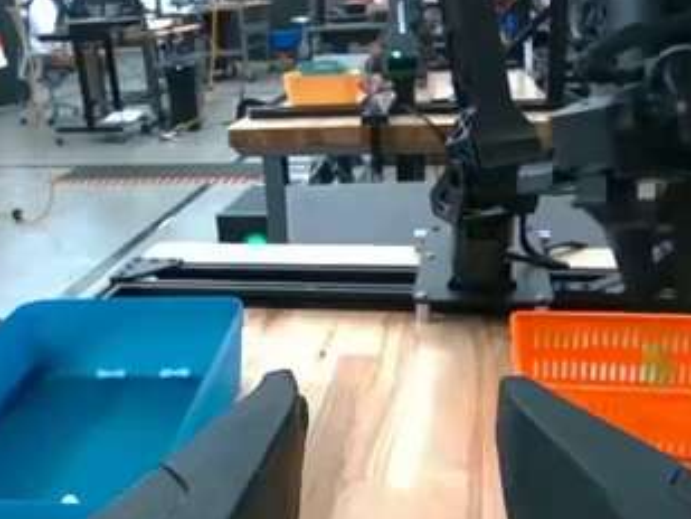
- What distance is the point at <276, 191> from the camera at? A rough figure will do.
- ~176 cm
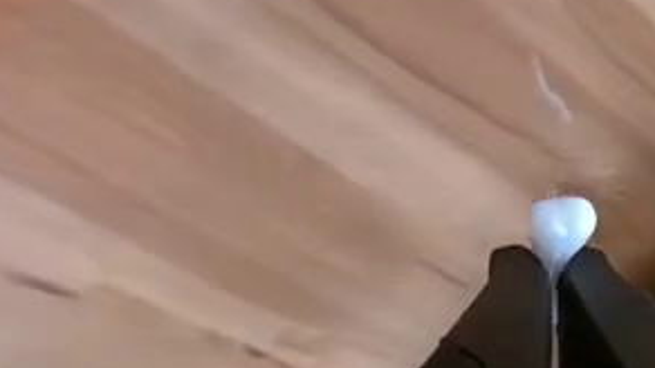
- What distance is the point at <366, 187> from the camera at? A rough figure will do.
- ~12 cm
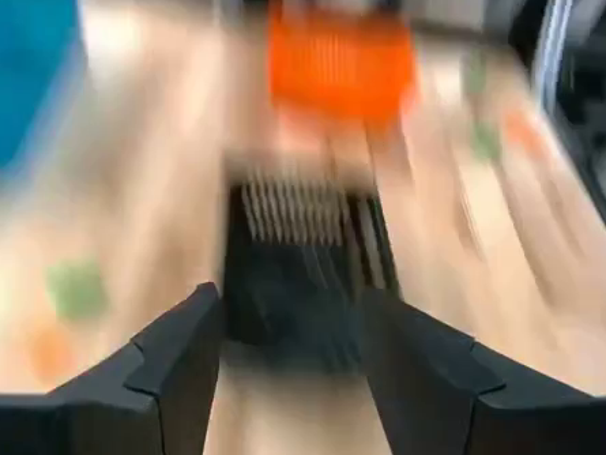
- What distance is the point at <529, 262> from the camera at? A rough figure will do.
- ~40 cm
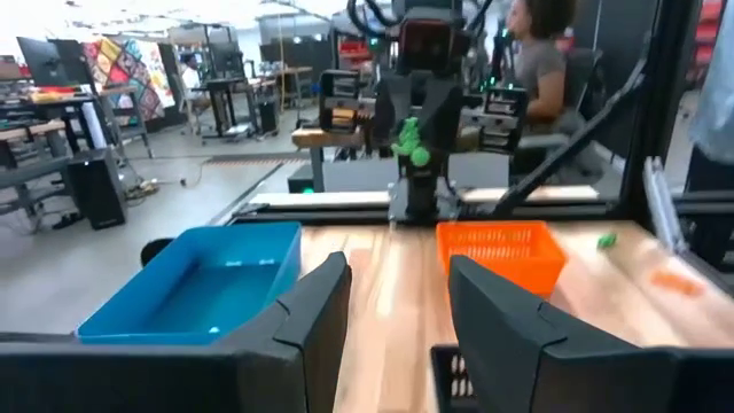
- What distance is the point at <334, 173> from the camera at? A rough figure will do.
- ~168 cm
